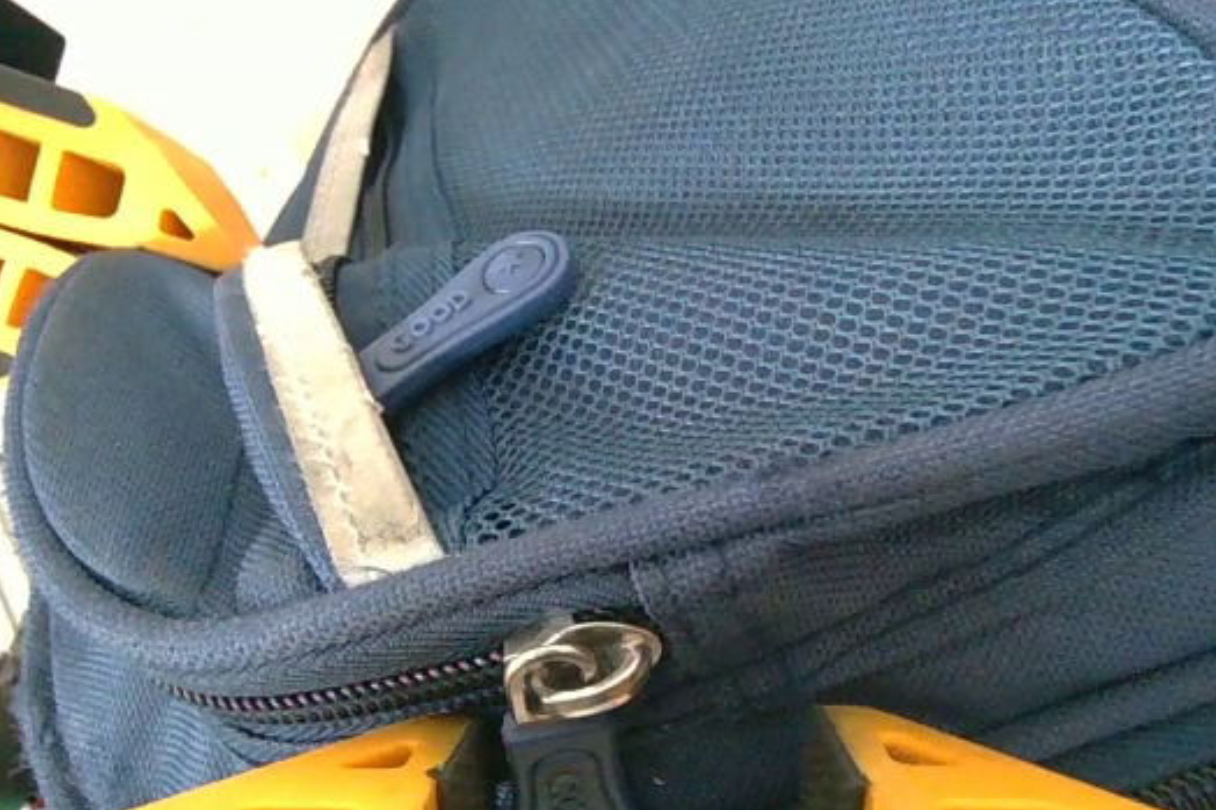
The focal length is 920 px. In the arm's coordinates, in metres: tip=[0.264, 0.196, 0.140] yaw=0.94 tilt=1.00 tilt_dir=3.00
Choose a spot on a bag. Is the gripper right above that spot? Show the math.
Bag: pixel (952, 398)
Spot straight below the gripper: (651, 751)
Error right in the image ≈ 0.039 m
Error up in the image ≈ 0.027 m
Image right, in the arm's axes = (cos(yaw), sin(yaw)) = (cos(0.94), sin(0.94)) = (0.590, 0.808)
Image up, in the arm's axes = (-sin(yaw), cos(yaw)) = (-0.808, 0.590)
Move = error right × image right + error up × image up = 0.039 × (0.590, 0.808) + 0.027 × (-0.808, 0.590) = (0.001, 0.047) m
New position = tip + move = (0.264, 0.196) + (0.001, 0.047) = (0.265, 0.243) m
Distance to move = √(0.001² + 0.047²) = 0.047 m
Lined up (within 0.02 m)? 0.047 ≥ 0.02, so no
